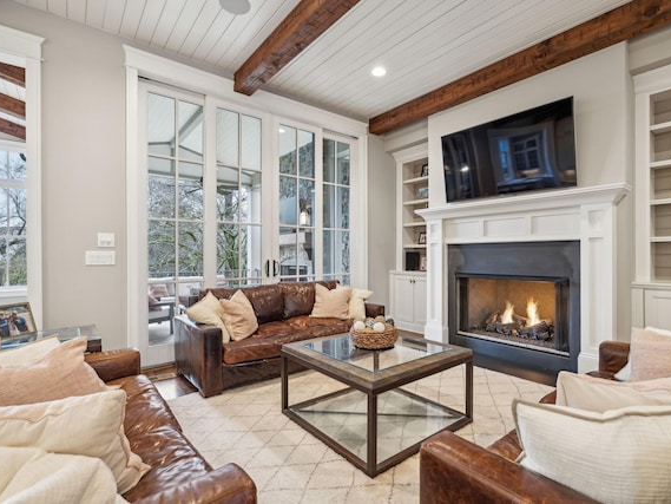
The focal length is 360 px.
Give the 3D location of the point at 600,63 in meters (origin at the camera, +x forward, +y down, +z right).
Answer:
(2.99, -1.63, 2.29)

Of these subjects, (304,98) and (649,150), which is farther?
(304,98)

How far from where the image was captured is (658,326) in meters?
2.82

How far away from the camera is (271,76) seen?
11.4 feet

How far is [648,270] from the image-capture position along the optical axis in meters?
2.99

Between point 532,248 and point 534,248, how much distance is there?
2 cm

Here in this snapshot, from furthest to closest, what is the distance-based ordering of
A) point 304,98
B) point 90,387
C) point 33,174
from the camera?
point 304,98
point 33,174
point 90,387

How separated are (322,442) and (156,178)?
2.85 metres

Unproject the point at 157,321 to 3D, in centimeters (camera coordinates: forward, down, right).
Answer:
(354, 68, -174)

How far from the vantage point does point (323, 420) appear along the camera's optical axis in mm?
2318

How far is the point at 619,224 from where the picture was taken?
2.93 m

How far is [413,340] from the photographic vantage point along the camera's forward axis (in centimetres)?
265

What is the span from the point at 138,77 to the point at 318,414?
3.39m

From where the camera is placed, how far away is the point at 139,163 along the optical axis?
3.36m

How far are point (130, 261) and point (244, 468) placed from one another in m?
2.22

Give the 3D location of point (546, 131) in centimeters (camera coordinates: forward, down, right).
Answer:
(321, -111, 195)

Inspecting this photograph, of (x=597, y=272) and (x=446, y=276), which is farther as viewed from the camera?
(x=446, y=276)

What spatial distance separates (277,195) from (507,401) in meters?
3.13

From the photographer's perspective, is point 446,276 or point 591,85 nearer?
point 591,85

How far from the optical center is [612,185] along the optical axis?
282cm

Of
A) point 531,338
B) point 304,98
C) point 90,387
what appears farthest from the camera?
point 304,98

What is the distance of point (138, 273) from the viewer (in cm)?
331

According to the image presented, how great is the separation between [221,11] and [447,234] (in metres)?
3.10
